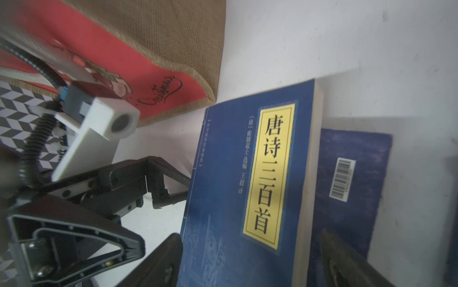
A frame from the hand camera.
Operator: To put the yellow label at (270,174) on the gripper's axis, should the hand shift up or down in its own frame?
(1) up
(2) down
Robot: 1
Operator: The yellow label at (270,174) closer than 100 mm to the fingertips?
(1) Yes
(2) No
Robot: 1
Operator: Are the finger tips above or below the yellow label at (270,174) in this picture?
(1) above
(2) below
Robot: 2
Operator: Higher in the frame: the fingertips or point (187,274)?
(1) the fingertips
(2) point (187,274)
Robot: 1
